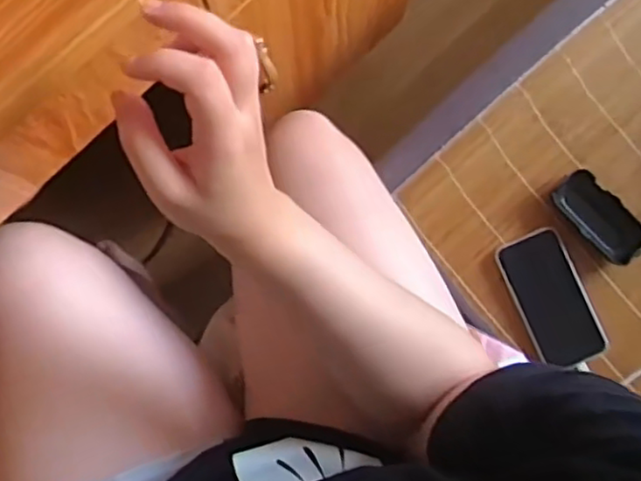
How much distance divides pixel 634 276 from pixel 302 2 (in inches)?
18.18

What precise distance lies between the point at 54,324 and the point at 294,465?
0.754 ft

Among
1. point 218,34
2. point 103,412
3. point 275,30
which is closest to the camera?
point 218,34

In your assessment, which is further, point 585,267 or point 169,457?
point 585,267

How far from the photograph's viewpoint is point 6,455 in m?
0.558

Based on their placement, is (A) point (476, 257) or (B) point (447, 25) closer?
(A) point (476, 257)

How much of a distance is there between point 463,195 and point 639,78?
0.250 meters

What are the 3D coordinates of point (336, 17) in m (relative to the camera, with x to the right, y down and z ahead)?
(0.018, -0.257, 0.774)

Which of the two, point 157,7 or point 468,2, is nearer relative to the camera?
point 157,7

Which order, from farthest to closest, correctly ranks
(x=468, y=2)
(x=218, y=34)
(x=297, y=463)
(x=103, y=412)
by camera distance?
(x=468, y=2)
(x=103, y=412)
(x=297, y=463)
(x=218, y=34)

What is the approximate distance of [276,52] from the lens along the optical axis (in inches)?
28.29

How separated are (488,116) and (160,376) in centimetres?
42.4

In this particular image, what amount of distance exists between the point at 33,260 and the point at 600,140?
1.941ft

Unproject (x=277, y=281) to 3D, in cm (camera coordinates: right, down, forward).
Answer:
(-2.7, 2.6, 43.2)

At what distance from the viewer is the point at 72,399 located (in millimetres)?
552

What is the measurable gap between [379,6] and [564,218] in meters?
0.368

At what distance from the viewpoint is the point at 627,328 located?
2.391 ft

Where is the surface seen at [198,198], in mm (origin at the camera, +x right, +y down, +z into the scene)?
(-67, -23, 375)

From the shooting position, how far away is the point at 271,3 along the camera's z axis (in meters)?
0.613

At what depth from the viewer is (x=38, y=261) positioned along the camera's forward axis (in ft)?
1.925

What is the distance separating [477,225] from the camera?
2.403ft

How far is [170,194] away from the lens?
373 mm

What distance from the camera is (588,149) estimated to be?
0.741 metres
